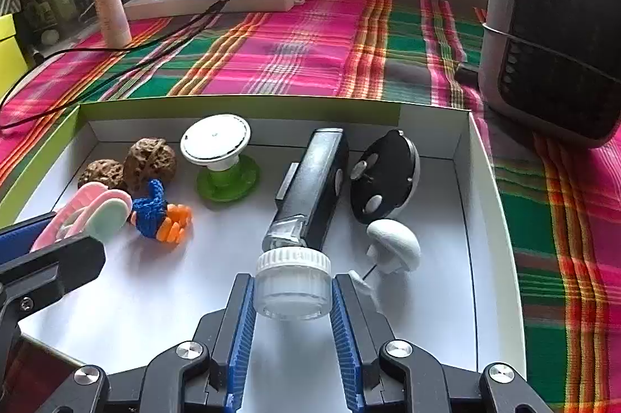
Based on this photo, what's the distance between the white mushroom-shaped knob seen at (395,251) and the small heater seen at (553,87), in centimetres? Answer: 15.8 centimeters
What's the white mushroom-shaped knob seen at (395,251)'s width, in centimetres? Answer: 2.0 centimeters
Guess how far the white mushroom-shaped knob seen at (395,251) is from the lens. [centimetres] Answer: 12.3 centimeters
